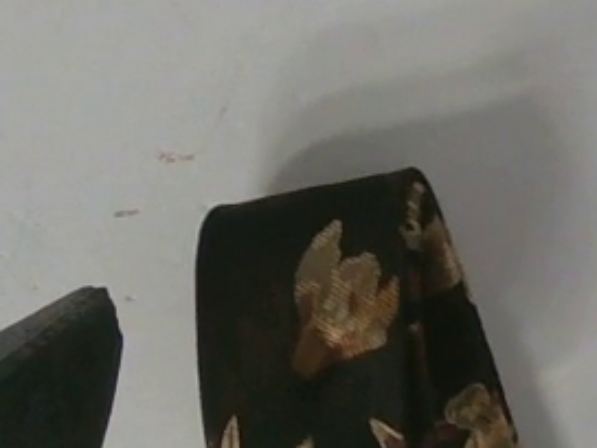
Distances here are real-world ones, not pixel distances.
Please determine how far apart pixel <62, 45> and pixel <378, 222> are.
8.5 cm
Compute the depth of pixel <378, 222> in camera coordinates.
18.6 cm
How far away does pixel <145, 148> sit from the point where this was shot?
22.1 cm
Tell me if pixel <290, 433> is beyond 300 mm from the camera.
no
